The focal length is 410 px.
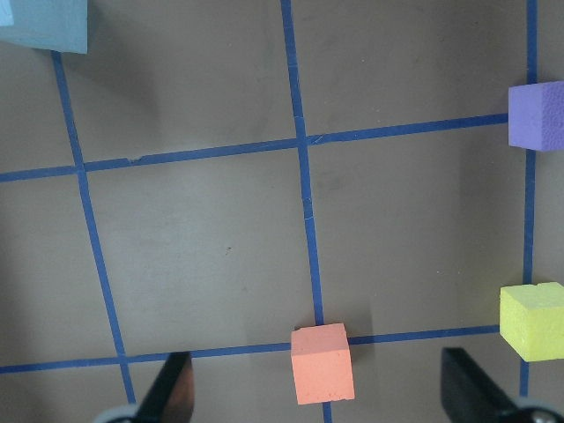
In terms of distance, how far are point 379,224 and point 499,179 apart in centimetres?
13.3

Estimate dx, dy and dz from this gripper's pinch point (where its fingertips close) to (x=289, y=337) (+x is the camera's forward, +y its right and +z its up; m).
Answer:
(0.325, -0.005, -0.091)

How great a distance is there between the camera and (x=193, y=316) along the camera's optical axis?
1.592ft

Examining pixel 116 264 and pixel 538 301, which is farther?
pixel 116 264

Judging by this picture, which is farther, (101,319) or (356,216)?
(101,319)

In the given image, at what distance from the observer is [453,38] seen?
403 millimetres

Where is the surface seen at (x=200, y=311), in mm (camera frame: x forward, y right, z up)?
(483, -98, -118)

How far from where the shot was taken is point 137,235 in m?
0.464

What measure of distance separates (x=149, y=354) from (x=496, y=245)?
0.423 metres

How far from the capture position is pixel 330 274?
0.466 metres

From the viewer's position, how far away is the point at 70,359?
0.505 metres

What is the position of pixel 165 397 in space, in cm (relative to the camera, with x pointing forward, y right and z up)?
(11.6, -3.4, -5.2)

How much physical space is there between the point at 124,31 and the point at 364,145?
0.272 meters

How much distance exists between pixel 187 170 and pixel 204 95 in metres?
0.081

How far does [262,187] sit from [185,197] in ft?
0.281

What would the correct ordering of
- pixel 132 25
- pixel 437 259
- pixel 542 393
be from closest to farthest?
pixel 132 25 → pixel 437 259 → pixel 542 393

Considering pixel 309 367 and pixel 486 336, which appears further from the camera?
pixel 486 336

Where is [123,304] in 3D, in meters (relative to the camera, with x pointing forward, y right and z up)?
(0.485, -0.189, -0.110)

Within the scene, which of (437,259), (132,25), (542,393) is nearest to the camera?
(132,25)

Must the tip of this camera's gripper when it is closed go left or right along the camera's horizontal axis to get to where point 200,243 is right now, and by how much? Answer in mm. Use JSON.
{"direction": "left", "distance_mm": 106}

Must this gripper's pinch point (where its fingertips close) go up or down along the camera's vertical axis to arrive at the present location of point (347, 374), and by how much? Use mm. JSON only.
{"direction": "down", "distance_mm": 112}

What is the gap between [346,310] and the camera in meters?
0.475

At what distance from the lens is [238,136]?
0.434m

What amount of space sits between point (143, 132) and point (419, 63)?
11.56 inches

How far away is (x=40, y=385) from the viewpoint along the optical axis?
1.694 ft

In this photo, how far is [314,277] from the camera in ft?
1.533

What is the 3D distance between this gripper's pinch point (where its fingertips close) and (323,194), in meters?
0.296
